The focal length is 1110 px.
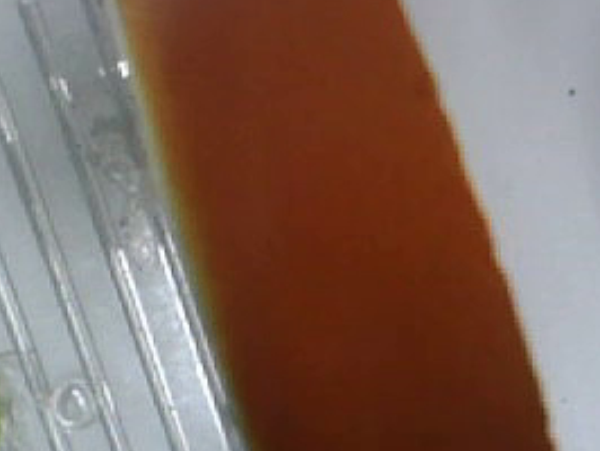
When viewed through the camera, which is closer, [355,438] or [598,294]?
[355,438]

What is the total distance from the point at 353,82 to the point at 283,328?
0.018 meters

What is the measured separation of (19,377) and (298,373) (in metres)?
0.149

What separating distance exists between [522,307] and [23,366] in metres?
0.096

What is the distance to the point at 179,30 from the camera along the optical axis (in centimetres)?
8.3

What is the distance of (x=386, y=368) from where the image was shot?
7.7cm

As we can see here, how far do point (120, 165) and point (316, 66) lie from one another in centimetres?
13.1

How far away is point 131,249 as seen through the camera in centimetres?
21.0

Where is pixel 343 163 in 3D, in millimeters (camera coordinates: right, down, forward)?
(3, -4, 77)

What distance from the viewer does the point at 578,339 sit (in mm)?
216

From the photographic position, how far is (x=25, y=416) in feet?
0.713

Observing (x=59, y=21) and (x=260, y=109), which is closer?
(x=260, y=109)

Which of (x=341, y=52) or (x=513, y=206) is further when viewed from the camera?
(x=513, y=206)

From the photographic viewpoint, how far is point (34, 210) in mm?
207

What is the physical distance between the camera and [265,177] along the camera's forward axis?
7.7 cm

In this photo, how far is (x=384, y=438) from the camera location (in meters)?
0.078

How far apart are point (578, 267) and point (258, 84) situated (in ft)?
0.478

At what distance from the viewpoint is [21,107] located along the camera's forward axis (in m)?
0.203

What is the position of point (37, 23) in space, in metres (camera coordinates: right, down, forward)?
(-0.047, -0.036, 0.199)

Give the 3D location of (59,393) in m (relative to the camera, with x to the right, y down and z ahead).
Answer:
(-0.046, 0.032, 0.216)

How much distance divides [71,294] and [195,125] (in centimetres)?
13.7
